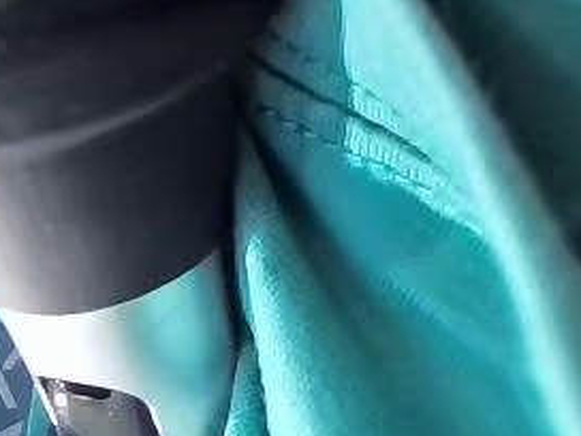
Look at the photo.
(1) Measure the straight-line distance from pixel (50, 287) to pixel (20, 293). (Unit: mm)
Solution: 3 mm.
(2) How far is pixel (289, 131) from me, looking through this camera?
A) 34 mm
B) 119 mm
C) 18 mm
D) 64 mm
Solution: D)
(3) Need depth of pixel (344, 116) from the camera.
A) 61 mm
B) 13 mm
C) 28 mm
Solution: A)
